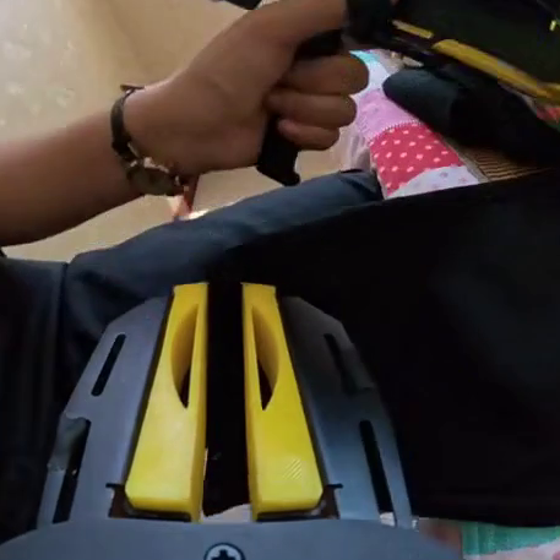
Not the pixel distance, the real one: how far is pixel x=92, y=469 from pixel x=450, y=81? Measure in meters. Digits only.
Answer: 0.582
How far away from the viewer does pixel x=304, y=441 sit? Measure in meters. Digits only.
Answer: 0.068
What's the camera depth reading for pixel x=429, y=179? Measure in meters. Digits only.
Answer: 0.413
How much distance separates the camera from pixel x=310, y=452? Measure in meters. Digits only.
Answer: 0.067
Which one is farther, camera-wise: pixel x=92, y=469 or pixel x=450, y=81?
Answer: pixel x=450, y=81
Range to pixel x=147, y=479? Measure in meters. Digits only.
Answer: 0.056
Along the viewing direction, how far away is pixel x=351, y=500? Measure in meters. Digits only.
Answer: 0.058
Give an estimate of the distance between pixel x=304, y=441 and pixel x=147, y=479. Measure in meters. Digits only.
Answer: 0.033
